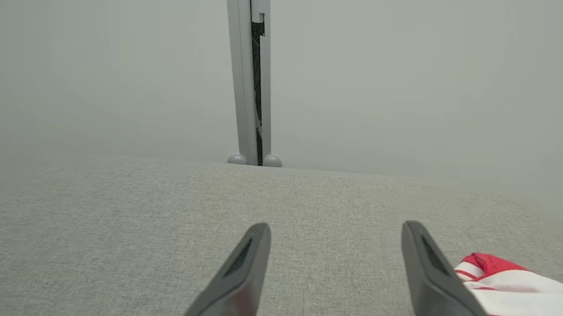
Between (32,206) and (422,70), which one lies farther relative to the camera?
(422,70)

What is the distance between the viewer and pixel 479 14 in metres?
0.548

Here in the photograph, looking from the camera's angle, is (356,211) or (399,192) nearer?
(356,211)

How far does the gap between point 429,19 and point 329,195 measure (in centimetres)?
40.8

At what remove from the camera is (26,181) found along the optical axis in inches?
14.01

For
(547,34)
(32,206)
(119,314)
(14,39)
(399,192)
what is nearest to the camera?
(119,314)

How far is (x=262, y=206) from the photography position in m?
0.316

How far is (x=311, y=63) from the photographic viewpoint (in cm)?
62.5

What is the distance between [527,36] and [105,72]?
2.498 feet

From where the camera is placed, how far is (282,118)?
680 millimetres

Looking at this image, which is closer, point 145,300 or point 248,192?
point 145,300

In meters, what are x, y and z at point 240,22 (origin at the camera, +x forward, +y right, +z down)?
(0.610, -0.067, -0.230)

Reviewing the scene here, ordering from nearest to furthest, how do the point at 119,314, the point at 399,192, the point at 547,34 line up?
the point at 119,314
the point at 399,192
the point at 547,34

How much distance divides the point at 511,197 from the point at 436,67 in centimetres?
31.0

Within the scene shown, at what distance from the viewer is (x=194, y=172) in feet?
1.274

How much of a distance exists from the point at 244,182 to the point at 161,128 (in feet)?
1.293

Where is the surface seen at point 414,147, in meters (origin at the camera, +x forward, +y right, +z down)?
(0.662, 0.277, -0.025)

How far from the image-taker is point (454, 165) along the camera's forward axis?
0.665m

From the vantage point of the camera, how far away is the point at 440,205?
0.334m

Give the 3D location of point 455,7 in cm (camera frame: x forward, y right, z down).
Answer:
(55.0, 29.5, -25.7)

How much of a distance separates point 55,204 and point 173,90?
1.282ft

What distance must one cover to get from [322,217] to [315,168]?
0.417 meters

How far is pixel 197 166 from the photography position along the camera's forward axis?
405mm
